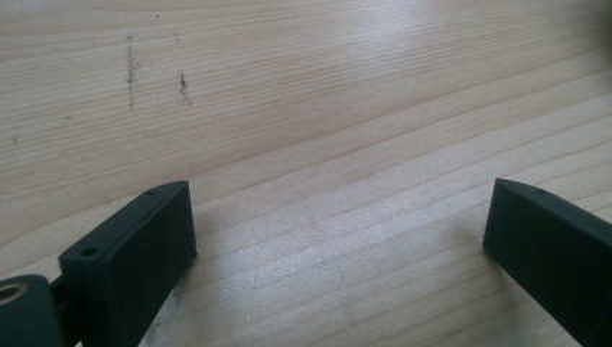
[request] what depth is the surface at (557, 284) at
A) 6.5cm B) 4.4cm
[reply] A
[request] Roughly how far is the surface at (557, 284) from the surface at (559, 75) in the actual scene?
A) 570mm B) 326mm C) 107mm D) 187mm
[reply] C
